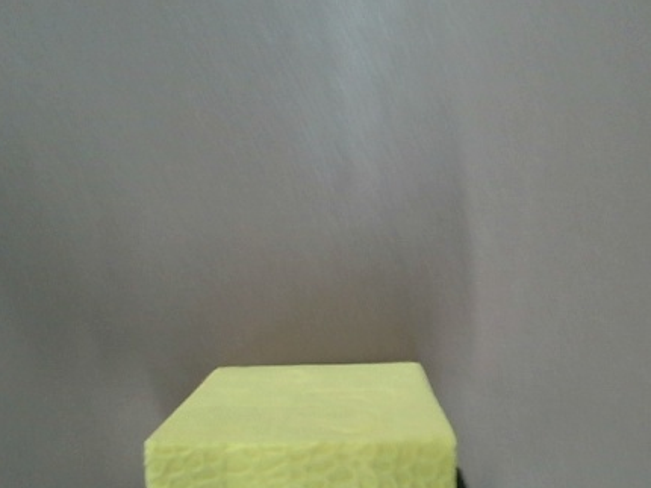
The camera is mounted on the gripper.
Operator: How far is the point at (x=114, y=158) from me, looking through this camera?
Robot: roughly 6.8 in
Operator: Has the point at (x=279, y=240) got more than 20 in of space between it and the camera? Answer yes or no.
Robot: no
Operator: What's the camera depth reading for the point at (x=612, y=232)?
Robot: roughly 6.9 in
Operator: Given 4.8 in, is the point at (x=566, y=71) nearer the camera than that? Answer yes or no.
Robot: no
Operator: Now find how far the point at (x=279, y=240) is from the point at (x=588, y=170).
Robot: roughly 3.7 in
